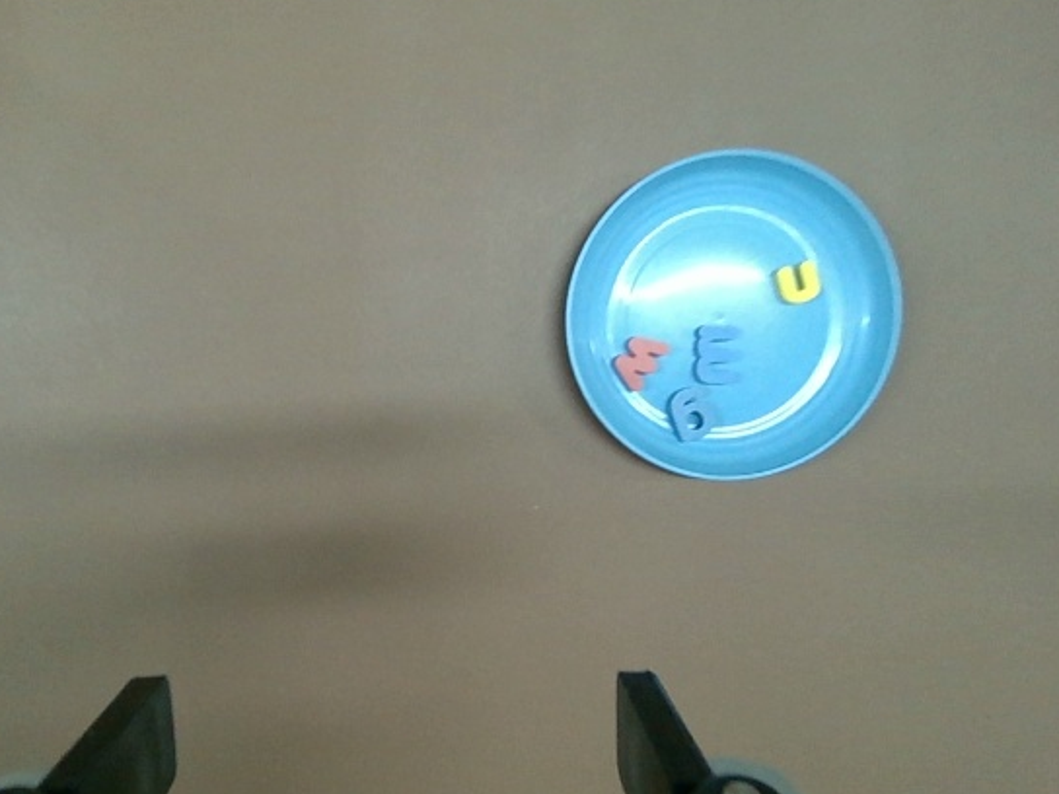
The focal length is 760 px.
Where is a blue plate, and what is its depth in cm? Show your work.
Location: (734, 294)
Edges: (567, 315), (900, 315)
Size in pixels = 900 - 567 = 333 px
Real size ≈ 19.6 cm
Distance from the camera = focal length · real size / size in pixels = 760 · 19.6 / 333 = 44.7 cm
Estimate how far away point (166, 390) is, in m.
0.502
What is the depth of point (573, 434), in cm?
48.8
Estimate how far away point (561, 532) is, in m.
0.495
